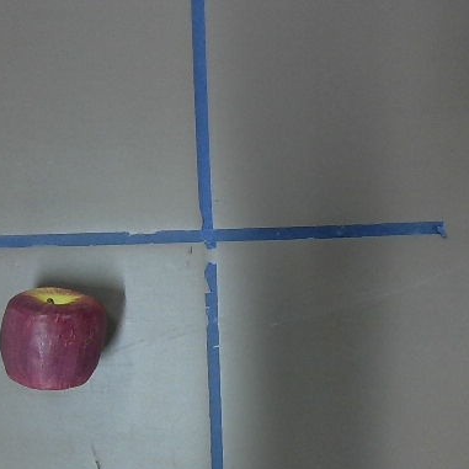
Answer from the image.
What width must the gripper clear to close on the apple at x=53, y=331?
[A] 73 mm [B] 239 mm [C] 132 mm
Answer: [A]
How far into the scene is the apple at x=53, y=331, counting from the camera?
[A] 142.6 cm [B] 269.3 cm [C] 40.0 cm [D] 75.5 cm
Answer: [C]
